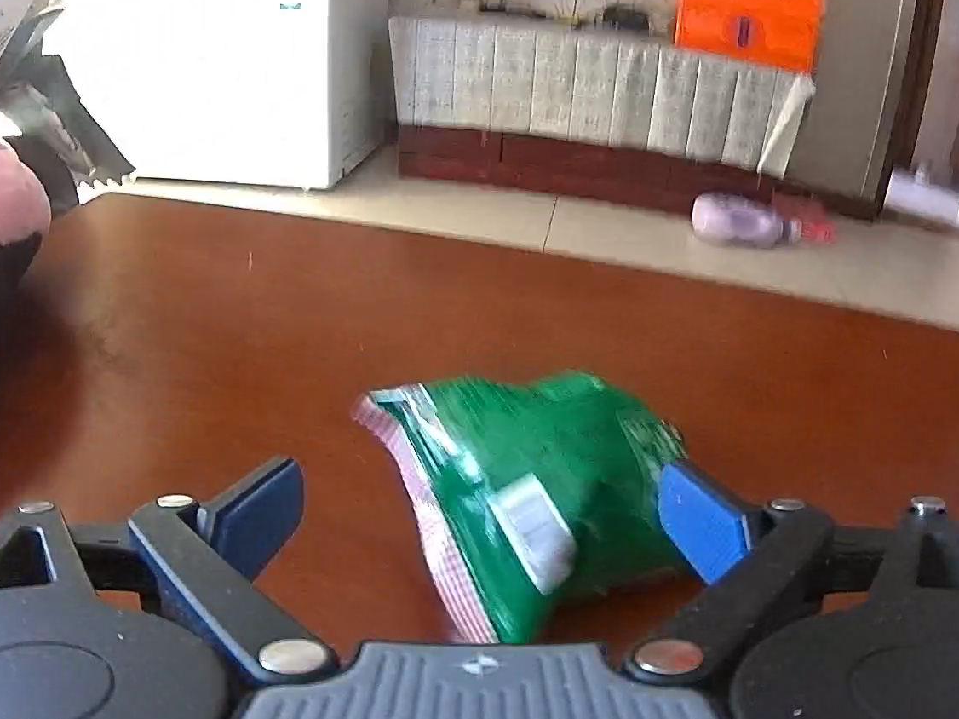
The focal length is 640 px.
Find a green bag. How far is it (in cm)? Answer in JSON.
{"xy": [529, 486], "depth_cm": 20.0}
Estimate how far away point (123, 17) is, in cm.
164.2
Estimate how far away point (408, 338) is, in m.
0.385
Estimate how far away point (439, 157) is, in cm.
199.3
